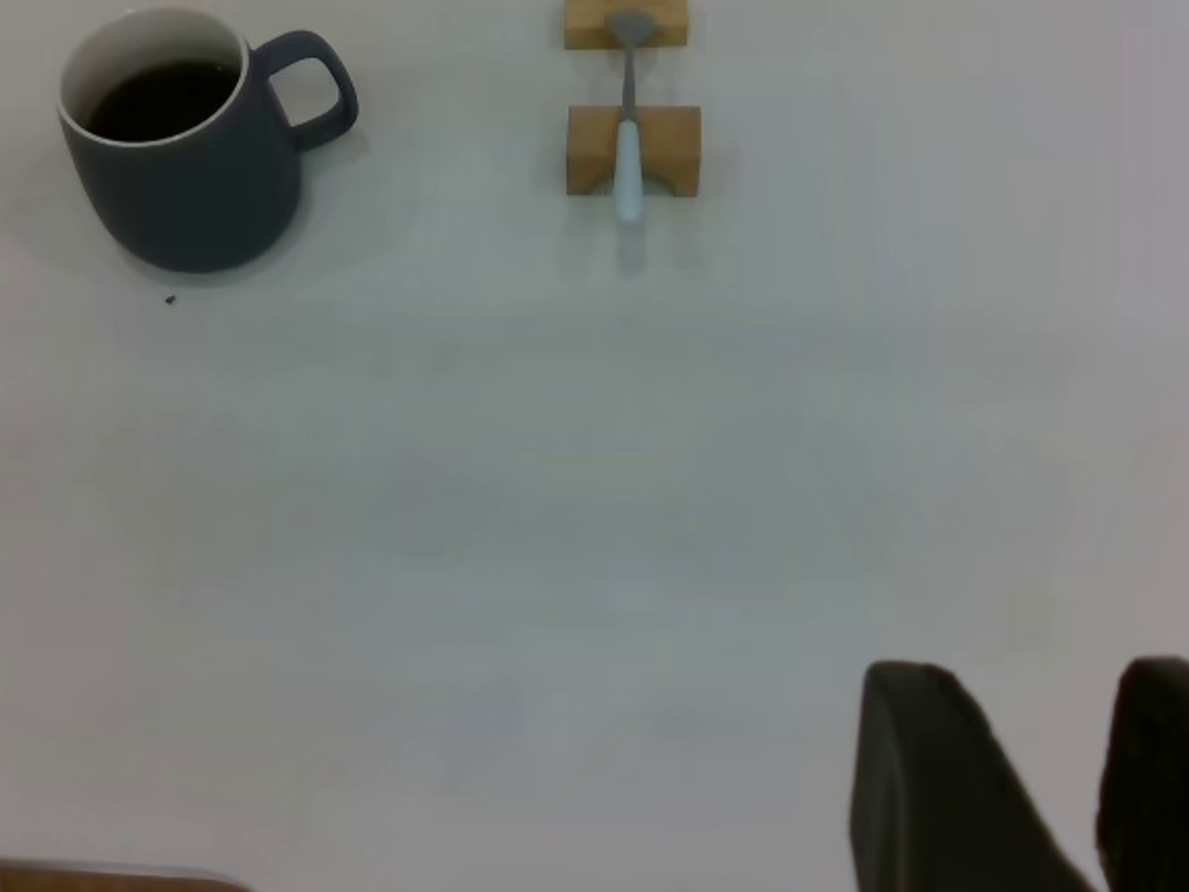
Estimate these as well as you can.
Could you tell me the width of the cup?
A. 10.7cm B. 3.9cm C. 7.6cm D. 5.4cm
A
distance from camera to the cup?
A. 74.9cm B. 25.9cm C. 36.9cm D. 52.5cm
D
